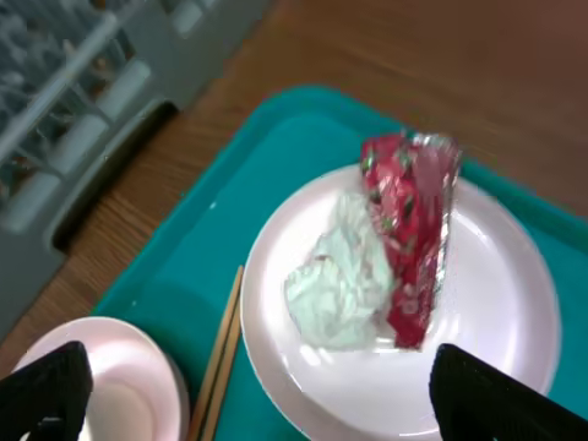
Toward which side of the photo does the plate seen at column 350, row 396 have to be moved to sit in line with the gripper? left
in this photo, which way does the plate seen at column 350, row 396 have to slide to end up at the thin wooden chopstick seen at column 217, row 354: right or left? left
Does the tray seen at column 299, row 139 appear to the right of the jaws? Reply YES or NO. YES
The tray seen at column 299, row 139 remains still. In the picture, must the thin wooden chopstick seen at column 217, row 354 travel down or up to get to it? up
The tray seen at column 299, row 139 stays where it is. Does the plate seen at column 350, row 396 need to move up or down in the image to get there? up
